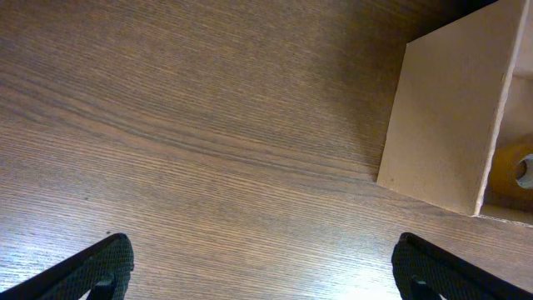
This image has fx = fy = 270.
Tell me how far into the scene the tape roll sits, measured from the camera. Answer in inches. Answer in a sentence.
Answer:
The camera is 10.2in from the tape roll.
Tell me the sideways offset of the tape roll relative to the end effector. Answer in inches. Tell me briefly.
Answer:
9.3in right.
